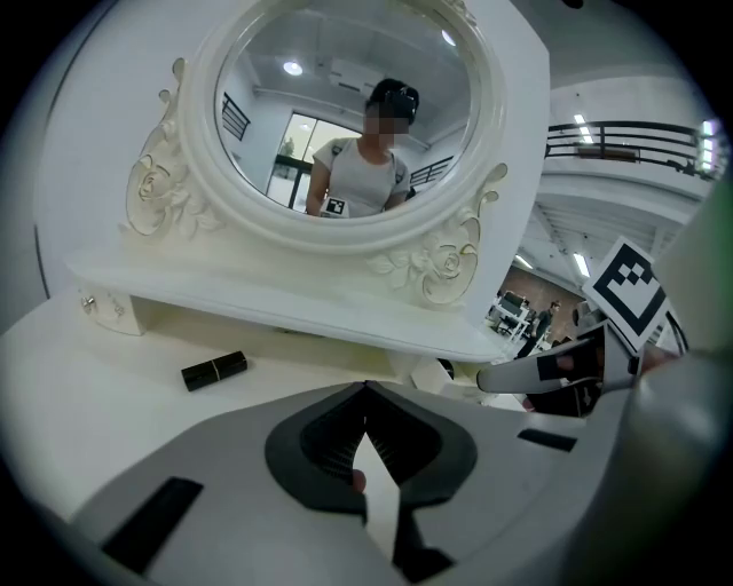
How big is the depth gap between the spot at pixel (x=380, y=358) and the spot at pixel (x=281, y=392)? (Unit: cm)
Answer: 12.0 centimetres
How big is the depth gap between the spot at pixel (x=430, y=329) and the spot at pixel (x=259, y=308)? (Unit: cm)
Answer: 9.3 centimetres
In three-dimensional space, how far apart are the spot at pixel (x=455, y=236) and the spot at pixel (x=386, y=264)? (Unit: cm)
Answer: 13.6 centimetres
